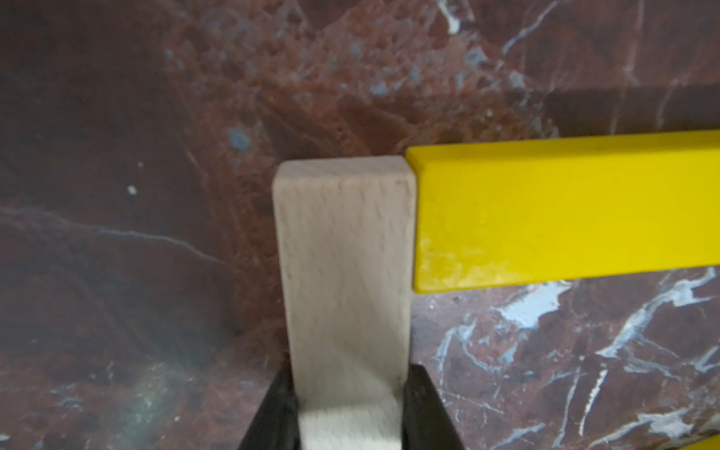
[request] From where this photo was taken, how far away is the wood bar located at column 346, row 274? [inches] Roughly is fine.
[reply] It's about 3 in away.
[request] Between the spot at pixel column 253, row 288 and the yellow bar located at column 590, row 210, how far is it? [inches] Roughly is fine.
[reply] It comes to 3 in.
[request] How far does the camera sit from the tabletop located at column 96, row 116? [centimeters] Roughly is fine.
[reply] I'd say 6 cm.
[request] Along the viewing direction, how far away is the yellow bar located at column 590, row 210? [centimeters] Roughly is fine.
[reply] That's 7 cm.
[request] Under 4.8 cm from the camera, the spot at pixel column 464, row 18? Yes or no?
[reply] No
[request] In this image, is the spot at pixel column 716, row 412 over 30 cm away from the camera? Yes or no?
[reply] No
